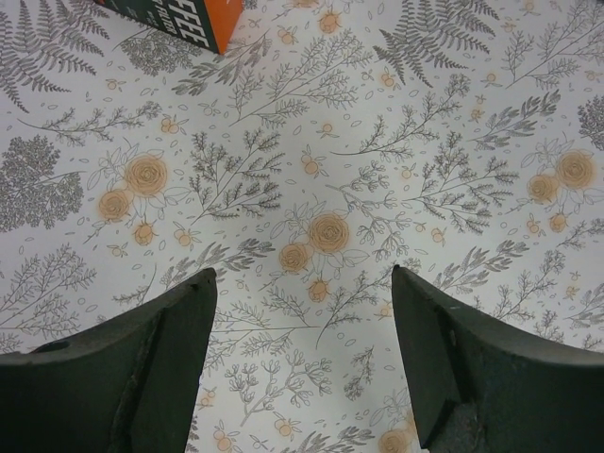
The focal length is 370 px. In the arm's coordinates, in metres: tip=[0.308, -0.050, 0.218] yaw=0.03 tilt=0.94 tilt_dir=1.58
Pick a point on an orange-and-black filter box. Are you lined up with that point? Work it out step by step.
Orange-and-black filter box: at (206, 23)
Where the gripper would land if it went straight down: (300, 265)
Offset right in the image ~ -0.079 m
Offset up in the image ~ 0.204 m
Image right, in the arm's axes = (cos(yaw), sin(yaw)) = (cos(0.03), sin(0.03)) = (1.000, 0.030)
Image up, in the arm's axes = (-sin(yaw), cos(yaw)) = (-0.030, 1.000)
Move = offset right * image right + offset up * image up = -0.079 * (1.000, 0.030) + 0.204 * (-0.030, 1.000) = (-0.085, 0.202) m
Goal = tip + move = (0.308, -0.050) + (-0.085, 0.202) = (0.223, 0.152) m
Distance to move = sqrt((-0.085)**2 + 0.202**2) = 0.219 m
Lined up (within 0.02 m)? 0.219 >= 0.02, so no
